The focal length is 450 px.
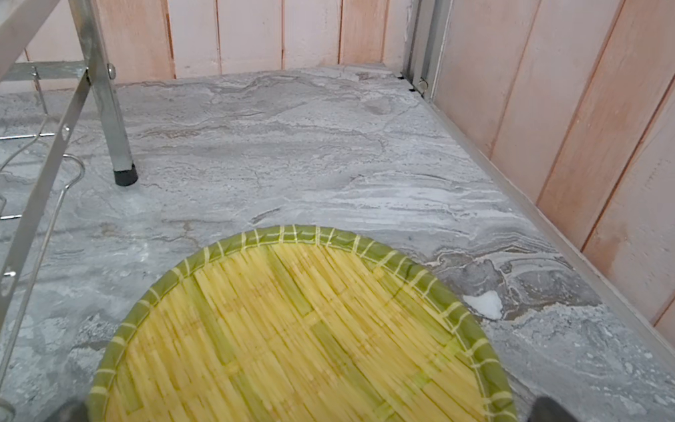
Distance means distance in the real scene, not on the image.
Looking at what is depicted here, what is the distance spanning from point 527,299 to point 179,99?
13.08 inches

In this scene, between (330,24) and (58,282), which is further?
(330,24)

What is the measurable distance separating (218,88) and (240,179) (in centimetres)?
14.8

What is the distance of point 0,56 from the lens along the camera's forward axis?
0.13 meters

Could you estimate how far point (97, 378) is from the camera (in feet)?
0.62

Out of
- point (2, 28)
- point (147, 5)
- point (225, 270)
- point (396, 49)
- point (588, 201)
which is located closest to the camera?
point (2, 28)

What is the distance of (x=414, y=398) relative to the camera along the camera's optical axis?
20.9 cm

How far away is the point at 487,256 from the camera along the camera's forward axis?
11.68 inches

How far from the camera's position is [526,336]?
0.25 meters

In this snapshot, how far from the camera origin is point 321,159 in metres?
0.36

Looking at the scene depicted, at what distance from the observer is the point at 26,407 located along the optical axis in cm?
20.1

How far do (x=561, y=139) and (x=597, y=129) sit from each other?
3.4cm

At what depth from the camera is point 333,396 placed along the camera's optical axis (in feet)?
0.69

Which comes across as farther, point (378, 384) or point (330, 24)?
point (330, 24)

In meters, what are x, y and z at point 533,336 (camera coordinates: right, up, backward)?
(0.104, -0.062, -0.255)

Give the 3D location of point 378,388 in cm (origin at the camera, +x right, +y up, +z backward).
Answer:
(1.7, -7.5, -21.5)

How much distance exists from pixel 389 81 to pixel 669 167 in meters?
0.26

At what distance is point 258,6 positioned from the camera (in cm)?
45.1

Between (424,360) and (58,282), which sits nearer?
(424,360)

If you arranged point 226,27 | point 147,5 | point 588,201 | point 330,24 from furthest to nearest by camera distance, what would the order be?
1. point 330,24
2. point 226,27
3. point 147,5
4. point 588,201

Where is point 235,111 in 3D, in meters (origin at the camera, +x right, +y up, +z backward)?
(-0.097, 0.088, -0.405)

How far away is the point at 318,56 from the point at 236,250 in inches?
12.40

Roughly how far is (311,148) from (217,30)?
7.28 inches
